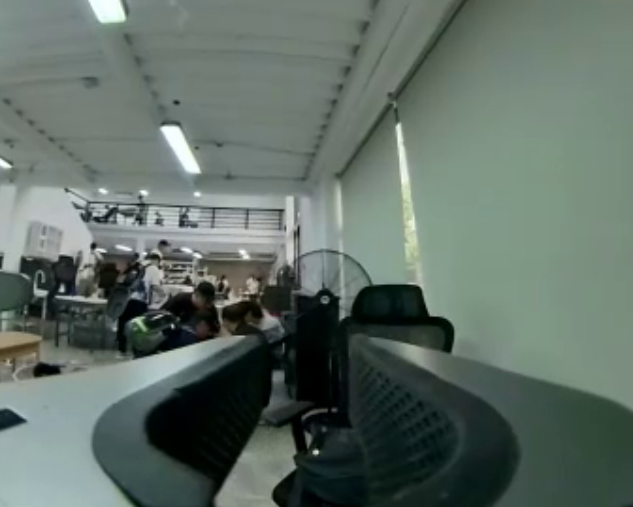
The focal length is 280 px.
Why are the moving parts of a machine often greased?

Grease reduces friction and wear between parts that rub against each other.

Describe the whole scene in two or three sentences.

This is a large indoor workspace with a high white ceiling, long ceiling lights and an upper level at the back. Several people are gathered among tables and chairs on the left, some of them bending down. On the right, pale blinds cover the wall beside a black office chair and a large fan.

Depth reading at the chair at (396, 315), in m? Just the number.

1.33

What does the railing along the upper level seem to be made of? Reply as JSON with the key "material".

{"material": "metal"}

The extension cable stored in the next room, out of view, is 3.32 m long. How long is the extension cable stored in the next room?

3.32 m

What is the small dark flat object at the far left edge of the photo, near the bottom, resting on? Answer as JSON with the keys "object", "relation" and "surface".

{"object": "small dark flat object", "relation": "on", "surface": "pale tabletop"}

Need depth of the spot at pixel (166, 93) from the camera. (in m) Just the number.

2.31

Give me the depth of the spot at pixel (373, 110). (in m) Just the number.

2.30

